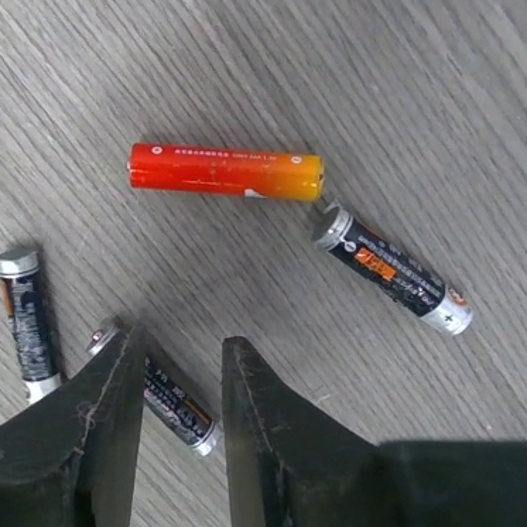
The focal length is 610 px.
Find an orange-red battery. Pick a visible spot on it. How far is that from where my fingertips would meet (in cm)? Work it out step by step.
Where the fingertips would meet: pixel (180, 345), depth ≈ 14.9 cm
Orange-red battery: pixel (178, 168), depth ≈ 13.5 cm
Forward = object depth - fingertip depth = 13.5 - 14.9 = -1.4 cm
Right of the fingertips ≈ 0.0 cm
Down from the fingertips ≈ -4.0 cm
Straight-line distance = sqrt(forward^2 + right^2 + down^2) = sqrt((-1.4)^2 + 0.0^2 + (-4.0)^2) = 4.2 cm
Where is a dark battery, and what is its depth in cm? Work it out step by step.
Position in the image: (345, 238)
Edges: (318, 218), (468, 324)
Size in pixels = sqrt((468 - 318)^2 + (324 - 218)^2) = 184 px
True size ≈ 4.3 cm
Distance from the camera = focal length * true size / size in pixels = 610 * 4.3 / 184 = 14.3 cm
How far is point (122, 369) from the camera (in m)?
0.12
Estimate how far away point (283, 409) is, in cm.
9.4
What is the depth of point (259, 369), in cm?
11.5
